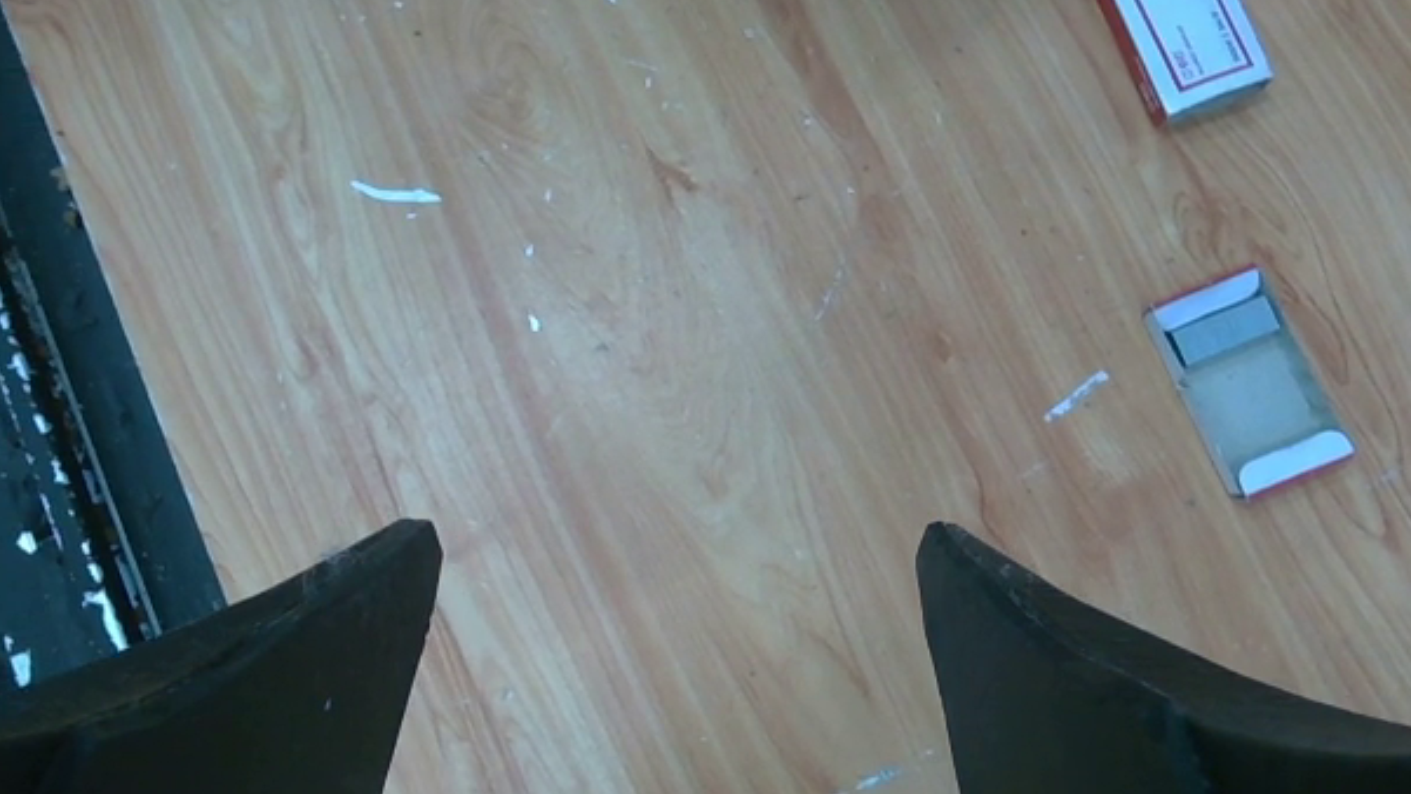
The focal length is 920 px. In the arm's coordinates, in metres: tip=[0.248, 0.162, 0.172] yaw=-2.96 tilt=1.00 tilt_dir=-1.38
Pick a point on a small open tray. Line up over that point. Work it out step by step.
Small open tray: at (1250, 381)
Going straight down, the gripper lands at: (707, 547)
Gap right in the picture ≈ 0.181 m
Gap up in the picture ≈ 0.054 m
Picture right, in the arm's axes = (cos(yaw), sin(yaw)) = (cos(-2.96), sin(-2.96)) = (-0.984, -0.181)
Picture up, in the arm's axes = (-sin(yaw), cos(yaw)) = (0.181, -0.984)
Move = gap right × picture right + gap up × picture up = 0.181 × (-0.984, -0.181) + 0.054 × (0.181, -0.984) = (-0.168, -0.086) m
Goal = tip + move = (0.248, 0.162) + (-0.168, -0.086) = (0.080, 0.076) m
Distance to move = √((-0.168)² + (-0.086)²) = 0.189 m
Already lined up (within 0.02 m)? 0.189 ≥ 0.02, so no
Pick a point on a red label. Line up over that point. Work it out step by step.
Red label: at (1179, 15)
Going straight down, the gripper lands at: (707, 547)
Gap right in the picture ≈ 0.162 m
Gap up in the picture ≈ 0.179 m
Picture right, in the arm's axes = (cos(yaw), sin(yaw)) = (cos(-2.96), sin(-2.96)) = (-0.984, -0.181)
Picture up, in the arm's axes = (-sin(yaw), cos(yaw)) = (0.181, -0.984)
Move = gap right × picture right + gap up × picture up = 0.162 × (-0.984, -0.181) + 0.179 × (0.181, -0.984) = (-0.127, -0.205) m
Goal = tip + move = (0.248, 0.162) + (-0.127, -0.205) = (0.121, -0.043) m
Distance to move = √((-0.127)² + (-0.205)²) = 0.241 m
Already lined up (within 0.02 m)? 0.241 ≥ 0.02, so no
